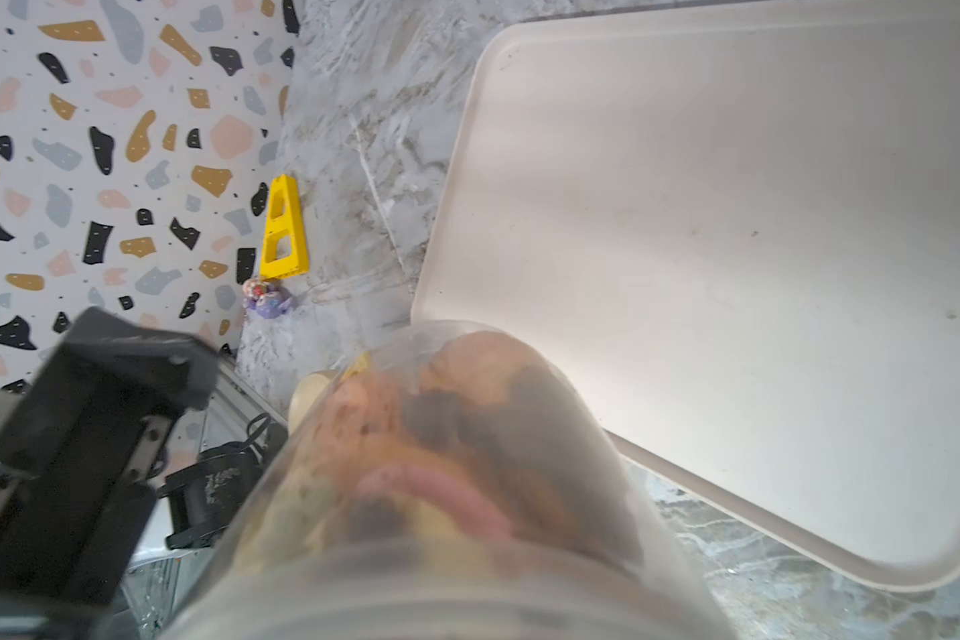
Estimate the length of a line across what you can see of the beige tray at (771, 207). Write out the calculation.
True span ≈ 28.9 cm
Edges: (756, 3), (756, 525)
Span in the image = 525 − 3 = 522 px
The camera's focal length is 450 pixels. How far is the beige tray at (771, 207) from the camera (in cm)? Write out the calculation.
Depth = focal length × true span ÷ span in the image = 450 × 28.9 ÷ 522 = 24.9 cm
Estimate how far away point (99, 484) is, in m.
0.206
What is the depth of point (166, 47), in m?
0.572
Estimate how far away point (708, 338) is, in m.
0.283
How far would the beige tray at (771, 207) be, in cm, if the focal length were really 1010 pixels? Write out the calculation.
Depth = focal length × true span ÷ span in the image = 1010 × 28.9 ÷ 522 = 55.9 cm
